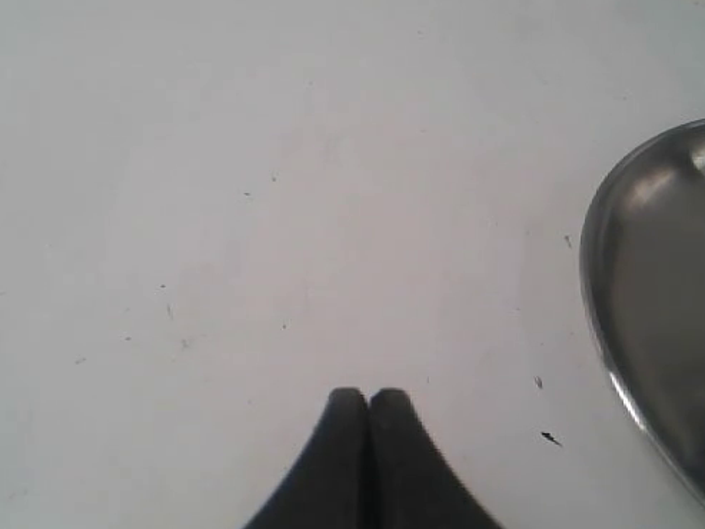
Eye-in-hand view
**nearer the camera? pixel <169, 182> or pixel <574, 72>
Reply in plain English.**
Between pixel <169, 182> and pixel <574, 72>, the one more in the foreground is pixel <169, 182>.

**Depth-wise, which is further back, pixel <180, 266> or pixel <667, 452>? Reply in plain English.**
From the camera's viewpoint, the farther of pixel <180, 266> and pixel <667, 452> is pixel <180, 266>.

**I'd like the distance from the camera to the plate at <647, 312>. Answer in inches. Reply in plain English.**
The picture puts the plate at <647, 312> at a depth of 10.8 inches.

